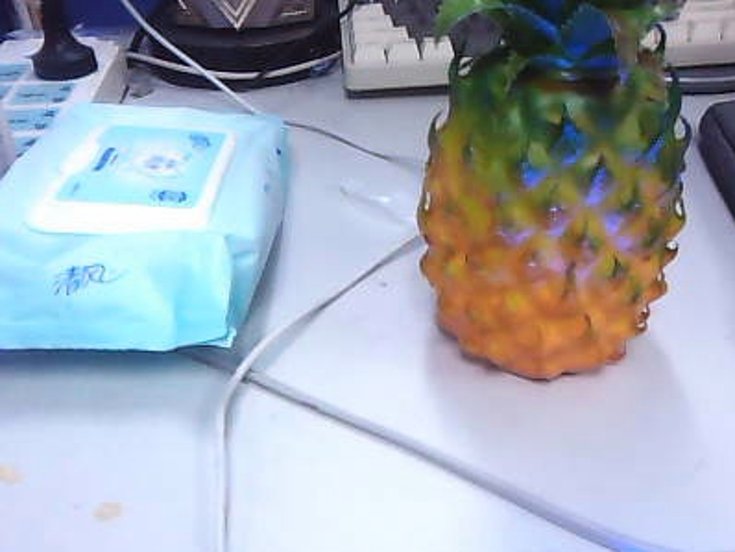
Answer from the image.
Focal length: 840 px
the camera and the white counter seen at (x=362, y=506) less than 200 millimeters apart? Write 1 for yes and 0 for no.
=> 0
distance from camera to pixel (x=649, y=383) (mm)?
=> Depth: 334 millimeters.
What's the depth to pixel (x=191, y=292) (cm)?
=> Roughly 33.0 centimeters.
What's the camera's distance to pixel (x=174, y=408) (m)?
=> Somewhere near 0.335 meters.
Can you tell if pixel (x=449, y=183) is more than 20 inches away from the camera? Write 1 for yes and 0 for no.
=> 0
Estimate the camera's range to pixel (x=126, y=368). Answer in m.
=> The camera is 0.359 meters from pixel (x=126, y=368).
